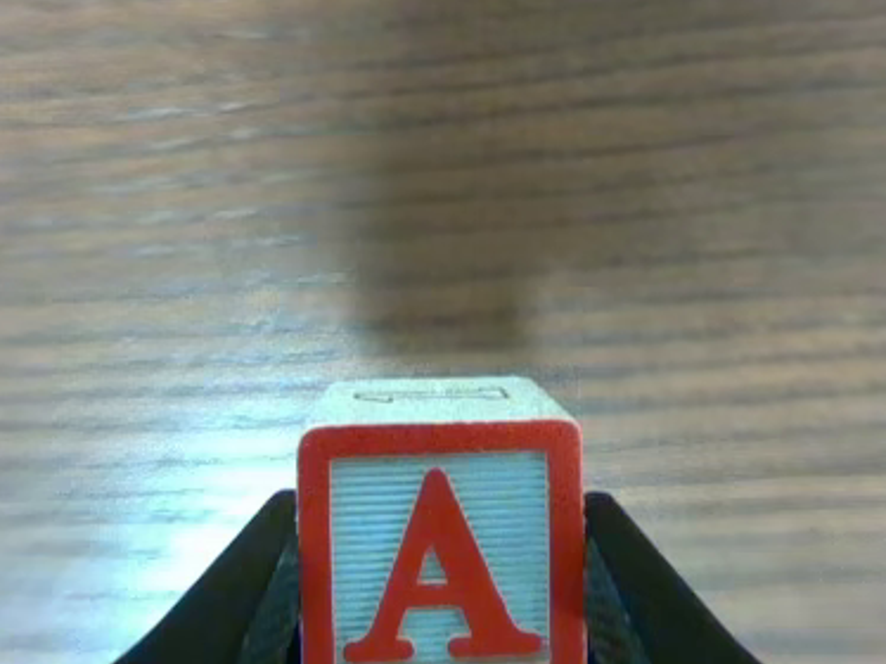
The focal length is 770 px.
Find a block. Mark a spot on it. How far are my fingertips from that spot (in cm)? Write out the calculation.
Where the fingertips would meet: pixel (430, 531), depth ≈ 9.5 cm
Block: pixel (439, 458), depth ≈ 7.7 cm
Forward = object depth − fingertip depth = 7.7 − 9.5 = -1.8 cm
Right of the fingertips ≈ 0.1 cm
Down from the fingertips ≈ -1.4 cm
Total distance = √(forward² + right² + down²) = √((-1.8)² + 0.1² + (-1.4)²) = 2.3 cm
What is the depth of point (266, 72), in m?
0.133
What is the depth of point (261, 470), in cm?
14.0
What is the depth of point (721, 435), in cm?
13.8
